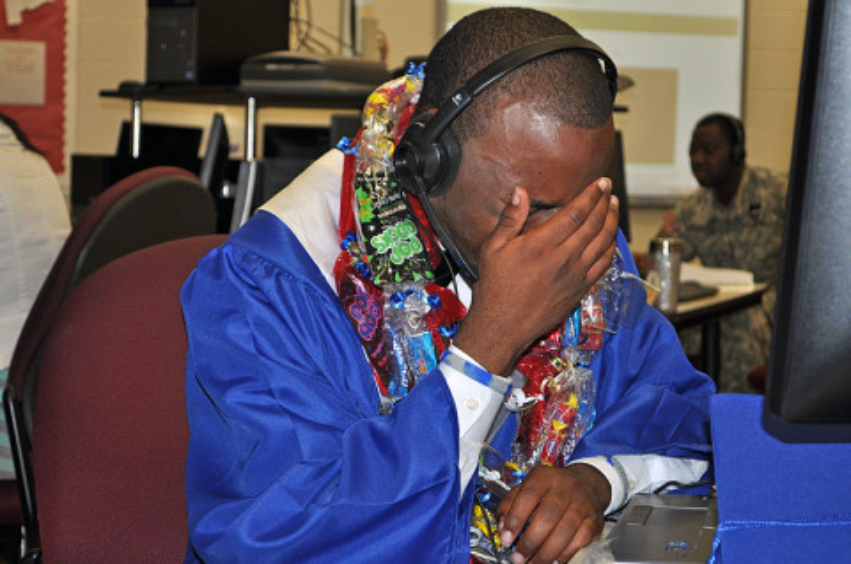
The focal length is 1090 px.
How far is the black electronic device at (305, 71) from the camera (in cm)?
258.0
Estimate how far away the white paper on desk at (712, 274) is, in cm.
349.0
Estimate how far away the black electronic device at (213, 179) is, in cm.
266.8
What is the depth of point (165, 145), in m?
3.148
